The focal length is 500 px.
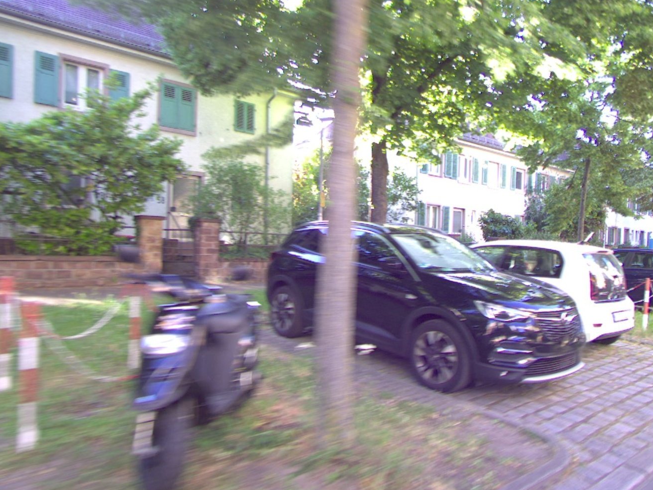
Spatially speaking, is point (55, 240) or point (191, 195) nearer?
point (55, 240)

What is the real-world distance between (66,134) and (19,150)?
93 centimetres

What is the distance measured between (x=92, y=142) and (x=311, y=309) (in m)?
6.03

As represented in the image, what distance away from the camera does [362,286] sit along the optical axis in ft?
18.5

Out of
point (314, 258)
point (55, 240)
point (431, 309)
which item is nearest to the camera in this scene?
point (431, 309)

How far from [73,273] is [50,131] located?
2.87 m

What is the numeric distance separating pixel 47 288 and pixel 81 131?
3.10 m

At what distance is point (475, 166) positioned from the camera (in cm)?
2640

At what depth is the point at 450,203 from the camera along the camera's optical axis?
25162mm

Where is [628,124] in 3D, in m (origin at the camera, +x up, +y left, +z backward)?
(4.17, -10.87, -17.64)

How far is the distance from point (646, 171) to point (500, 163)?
8.75 meters

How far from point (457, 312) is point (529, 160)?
16033mm

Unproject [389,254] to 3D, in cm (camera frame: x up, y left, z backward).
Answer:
(-10, -69, -538)

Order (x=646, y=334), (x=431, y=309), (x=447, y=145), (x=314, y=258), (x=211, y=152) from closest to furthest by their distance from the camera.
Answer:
(x=211, y=152), (x=431, y=309), (x=314, y=258), (x=646, y=334), (x=447, y=145)

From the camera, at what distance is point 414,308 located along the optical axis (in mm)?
5113

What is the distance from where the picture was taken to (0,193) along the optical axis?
10.6m

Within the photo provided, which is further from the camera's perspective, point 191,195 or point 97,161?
point 191,195

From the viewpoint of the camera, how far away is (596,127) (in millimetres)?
16749

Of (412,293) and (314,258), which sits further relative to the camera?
(314,258)

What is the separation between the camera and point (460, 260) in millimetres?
5885

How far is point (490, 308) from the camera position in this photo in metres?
4.53

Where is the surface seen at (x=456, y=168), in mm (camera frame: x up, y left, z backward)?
(3771, -6734, -25390)

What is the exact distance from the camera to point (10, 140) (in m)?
9.11
